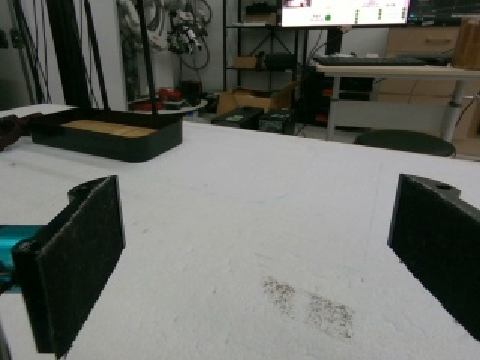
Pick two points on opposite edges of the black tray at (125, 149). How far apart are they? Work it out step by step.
Physical size ≈ 19.9 cm
Edges: (30, 128), (181, 141)
Size in the image = sqrt((181 - 30)^2 + (141 - 128)^2) = 152 px
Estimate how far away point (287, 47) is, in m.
3.091
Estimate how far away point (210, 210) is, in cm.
27.0
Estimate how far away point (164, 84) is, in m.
3.174
